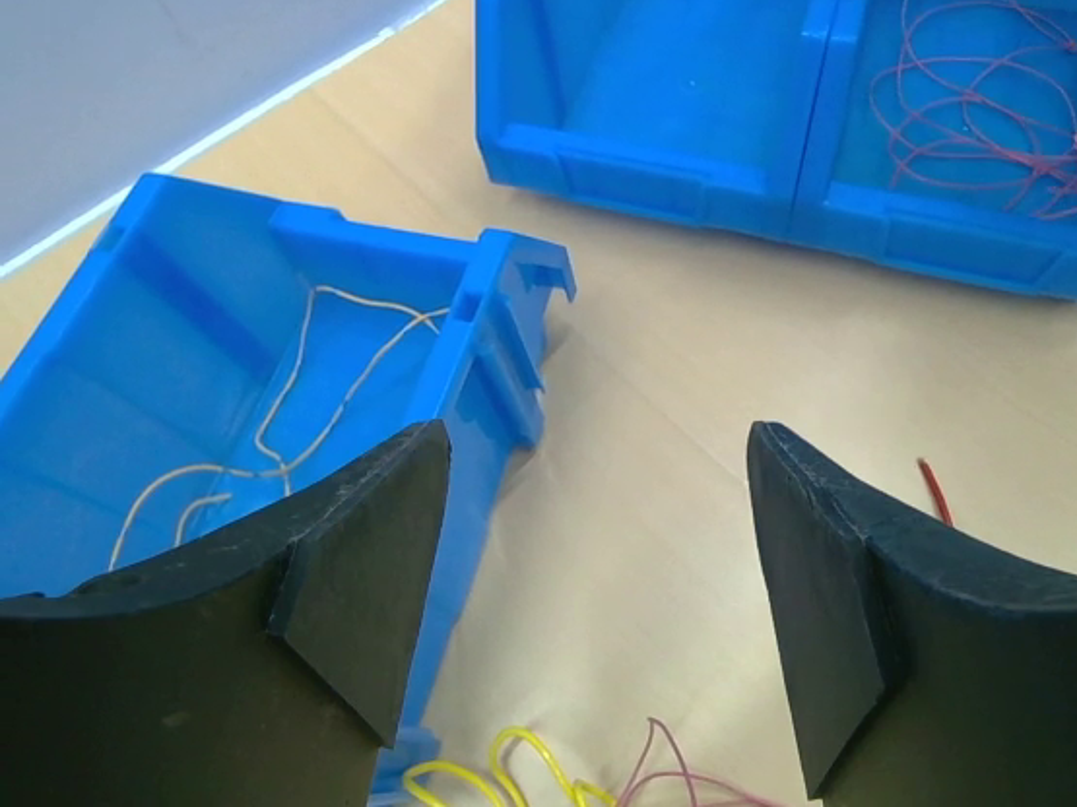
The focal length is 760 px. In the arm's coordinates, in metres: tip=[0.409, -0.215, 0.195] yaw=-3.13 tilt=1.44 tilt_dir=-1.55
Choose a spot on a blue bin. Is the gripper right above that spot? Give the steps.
Blue bin: at (656, 10)
Spot straight below the gripper: (657, 627)
Offset right in the picture ≈ 0.012 m
Offset up in the picture ≈ 0.360 m
Picture right, in the arm's axes = (cos(yaw), sin(yaw)) = (cos(-3.13), sin(-3.13)) = (-1.000, -0.012)
Picture up, in the arm's axes = (-sin(yaw), cos(yaw)) = (0.012, -1.000)
Move = offset right × picture right + offset up × picture up = 0.012 × (-1.000, -0.012) + 0.360 × (0.012, -1.000) = (-0.008, -0.360) m
Goal = tip + move = (0.409, -0.215) + (-0.008, -0.360) = (0.401, -0.575) m
Distance to move = √((-0.008)² + (-0.360)²) = 0.360 m
Lined up (within 0.02 m)? 0.360 ≥ 0.02, so no
